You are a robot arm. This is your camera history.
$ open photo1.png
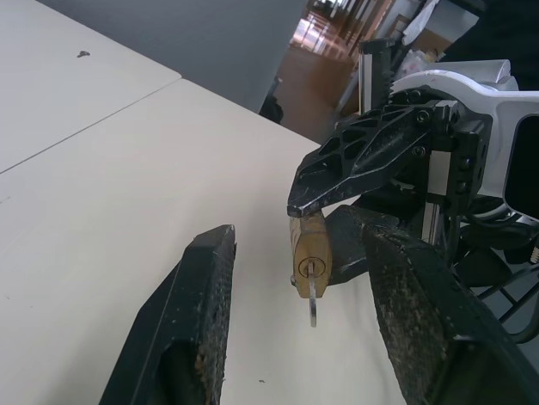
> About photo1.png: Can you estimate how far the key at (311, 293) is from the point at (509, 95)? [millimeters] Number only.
121
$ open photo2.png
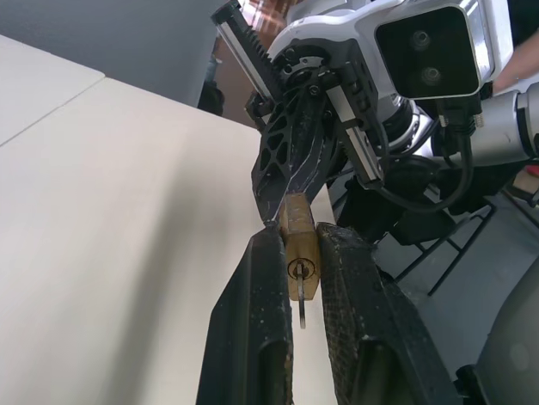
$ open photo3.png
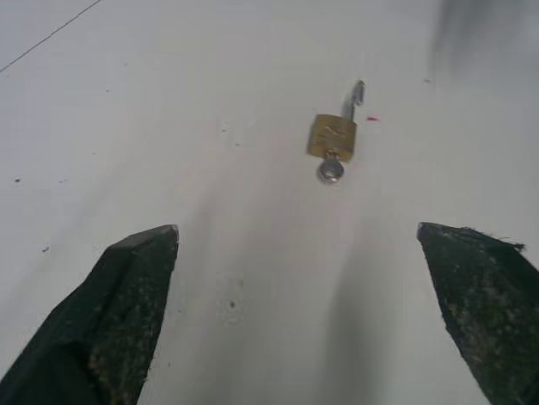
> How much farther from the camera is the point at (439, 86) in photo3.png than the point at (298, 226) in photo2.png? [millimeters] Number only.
120
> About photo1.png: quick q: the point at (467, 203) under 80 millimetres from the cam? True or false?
false
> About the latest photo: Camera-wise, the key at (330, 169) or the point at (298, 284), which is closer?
point at (298, 284)
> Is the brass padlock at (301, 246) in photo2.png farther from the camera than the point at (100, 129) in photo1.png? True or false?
false
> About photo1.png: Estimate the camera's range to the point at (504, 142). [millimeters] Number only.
140
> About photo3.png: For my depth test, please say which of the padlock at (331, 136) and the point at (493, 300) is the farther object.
padlock at (331, 136)
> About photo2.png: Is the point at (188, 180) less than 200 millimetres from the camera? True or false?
false
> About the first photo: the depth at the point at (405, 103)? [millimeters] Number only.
148
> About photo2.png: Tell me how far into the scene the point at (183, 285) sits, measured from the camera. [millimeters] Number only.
267
